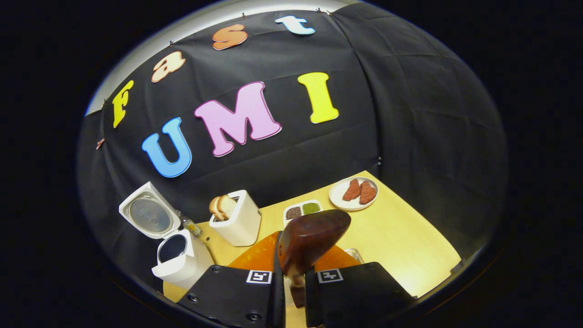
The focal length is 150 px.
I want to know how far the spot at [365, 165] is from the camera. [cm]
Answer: It's 90.5 cm away.
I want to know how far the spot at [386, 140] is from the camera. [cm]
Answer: It's 79.8 cm away.
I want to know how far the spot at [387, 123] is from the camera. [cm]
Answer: It's 73.0 cm away.
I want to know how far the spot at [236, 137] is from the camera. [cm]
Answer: It's 64.9 cm away.
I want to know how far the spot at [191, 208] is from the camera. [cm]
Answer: It's 70.9 cm away.
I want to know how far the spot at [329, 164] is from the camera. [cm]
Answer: It's 82.4 cm away.
